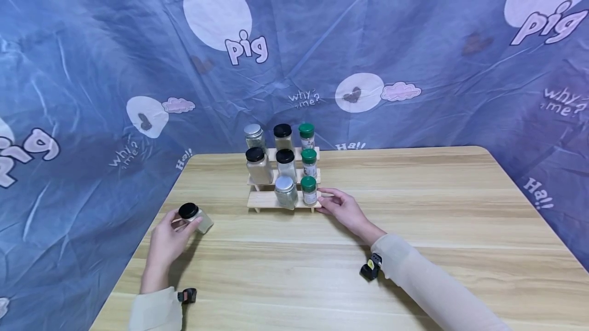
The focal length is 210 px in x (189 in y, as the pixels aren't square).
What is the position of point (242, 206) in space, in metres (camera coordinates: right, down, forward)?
(-0.136, 0.132, 0.616)

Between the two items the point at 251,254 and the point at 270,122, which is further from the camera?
the point at 270,122

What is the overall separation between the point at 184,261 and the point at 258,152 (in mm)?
351

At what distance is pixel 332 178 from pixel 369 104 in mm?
263

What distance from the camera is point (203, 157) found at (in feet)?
2.588

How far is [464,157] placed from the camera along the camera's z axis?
0.646m

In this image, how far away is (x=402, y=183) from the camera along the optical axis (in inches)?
24.09

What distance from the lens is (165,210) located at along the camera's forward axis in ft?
2.082

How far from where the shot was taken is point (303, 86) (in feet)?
1.888

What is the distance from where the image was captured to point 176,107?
619 millimetres

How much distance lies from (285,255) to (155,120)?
1.793 ft

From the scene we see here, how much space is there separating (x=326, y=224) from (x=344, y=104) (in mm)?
374

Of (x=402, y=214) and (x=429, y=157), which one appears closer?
(x=402, y=214)

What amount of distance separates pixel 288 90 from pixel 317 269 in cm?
50.6

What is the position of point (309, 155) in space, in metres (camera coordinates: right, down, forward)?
(0.046, -0.028, 0.506)

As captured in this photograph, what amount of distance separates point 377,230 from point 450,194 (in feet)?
0.925

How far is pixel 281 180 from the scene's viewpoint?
0.517 metres

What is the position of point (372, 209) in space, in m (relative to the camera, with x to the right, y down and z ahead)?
(0.221, 0.131, 0.568)

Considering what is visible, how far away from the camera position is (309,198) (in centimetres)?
51.8

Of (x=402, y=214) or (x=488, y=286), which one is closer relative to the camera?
(x=488, y=286)

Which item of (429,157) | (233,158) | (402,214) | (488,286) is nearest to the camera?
(488,286)

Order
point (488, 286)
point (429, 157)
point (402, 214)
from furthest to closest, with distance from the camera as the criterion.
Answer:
point (429, 157), point (402, 214), point (488, 286)

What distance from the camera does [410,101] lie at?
22.56 inches
